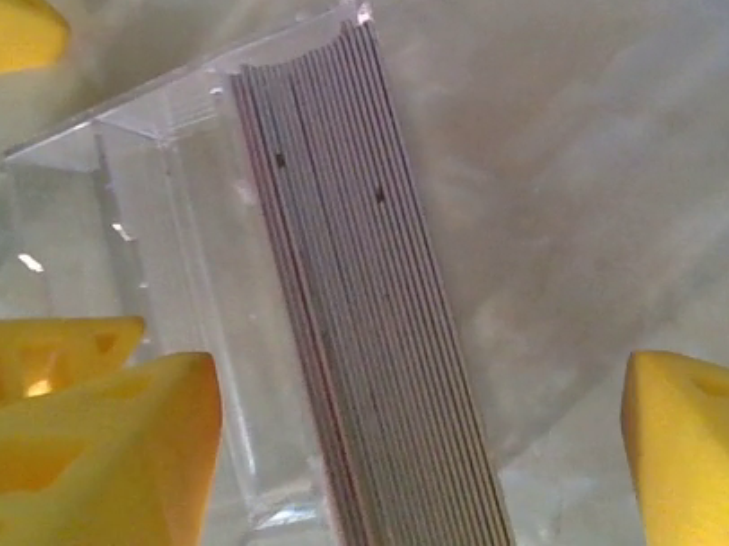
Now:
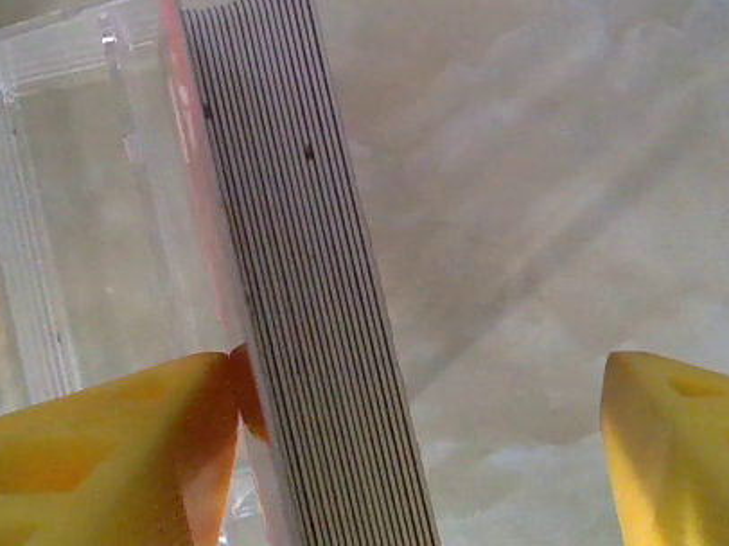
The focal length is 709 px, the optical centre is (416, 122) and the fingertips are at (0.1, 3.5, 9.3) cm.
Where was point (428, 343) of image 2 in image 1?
[560, 374]
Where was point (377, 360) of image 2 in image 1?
[450, 386]
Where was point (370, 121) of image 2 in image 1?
[489, 147]
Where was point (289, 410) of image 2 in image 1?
[358, 435]
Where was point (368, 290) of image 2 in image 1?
[442, 322]
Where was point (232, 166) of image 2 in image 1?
[305, 211]
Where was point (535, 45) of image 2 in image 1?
[660, 57]
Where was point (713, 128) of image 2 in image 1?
out of view
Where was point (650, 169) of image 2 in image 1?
out of view
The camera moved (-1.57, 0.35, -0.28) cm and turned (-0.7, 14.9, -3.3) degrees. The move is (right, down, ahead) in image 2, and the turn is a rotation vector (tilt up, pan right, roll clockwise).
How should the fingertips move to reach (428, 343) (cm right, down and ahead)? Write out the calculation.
Match in image 1: (560, 374)
Lens distortion: small
Corrected for the turn = (560, 374) rotated by (0.7, -14.9, 3.3) degrees = (359, 363)
Shift in x = 359 - 428 = -69 px
Pixels from centre = 359 - 416 = -57 px
Depth = (focal length * move right - pixels from centre * move ahead) / shift = (709 * (-1.57) - (-57) * (-0.28)) / (-69) = (-1113.13 - 15.96) / (-69) = -1129.09 / (-69) = 16.4 cm
Right of the camera = (x - centre x) * depth / focal length = (428 - 416) * 16.4 / 709 = 0.3 cm
Down from the camera = (y - centre y) * depth / focal length = (343 - 122) * 16.4 / 709 = 5.1 cm
From the fingertips = (right, down, depth) - fingertips = (0.3, 5.1, 16.4) - (0.1, 3.5, 9.3) = (0.2, 1.6, 7.1) cm
Would closing now pinch that exact spot? no
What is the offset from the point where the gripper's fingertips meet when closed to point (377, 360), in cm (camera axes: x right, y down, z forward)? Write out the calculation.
Match in image 1: (450, 386)
Lens distortion: small
Corrected for the turn = (450, 386) rotated by (0.7, -14.9, 3.3) degrees = (248, 379)
Shift in x = 248 - 377 = -129 px
Pixels from centre = 248 - 416 = -168 px
Depth = (focal length * move right - pixels from centre * move ahead) / shift = (709 * (-1.57) - (-168) * (-0.28)) / (-129) = (-1113.13 - 47.04) / (-129) = -1160.17 / (-129) = 9.0 cm
Right of the camera = (x - centre x) * depth / focal length = (377 - 416) * 9.0 / 709 = -0.5 cm
Down from the camera = (y - centre y) * depth / focal length = (360 - 122) * 9.0 / 709 = 3.0 cm
From the fingertips = (right, down, depth) - fingertips = (-0.5, 3.0, 9.0) - (0.1, 3.5, 9.3) = (-0.6, -0.5, -0.3) cm
Would closing now pinch that exact spot? yes
